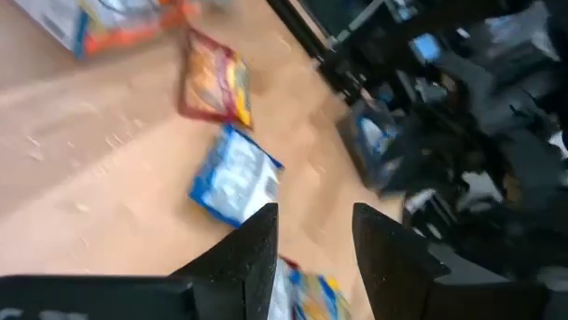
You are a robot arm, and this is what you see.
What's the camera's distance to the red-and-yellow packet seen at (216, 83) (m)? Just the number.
0.438
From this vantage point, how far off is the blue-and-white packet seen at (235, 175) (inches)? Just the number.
14.7
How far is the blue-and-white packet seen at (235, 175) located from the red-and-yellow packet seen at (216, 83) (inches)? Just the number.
5.9
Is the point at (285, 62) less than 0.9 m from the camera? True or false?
true
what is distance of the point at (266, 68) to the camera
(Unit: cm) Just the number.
59.9
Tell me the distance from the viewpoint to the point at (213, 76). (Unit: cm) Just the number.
43.7
